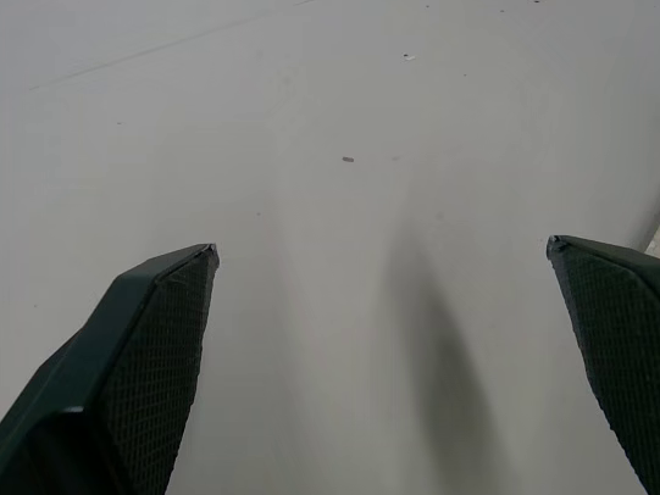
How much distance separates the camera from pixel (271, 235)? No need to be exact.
It's roughly 7 in from the lens.
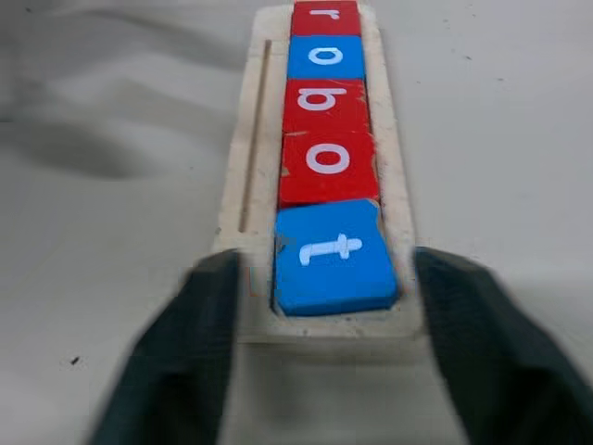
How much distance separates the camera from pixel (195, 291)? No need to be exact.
It's roughly 3 in from the lens.
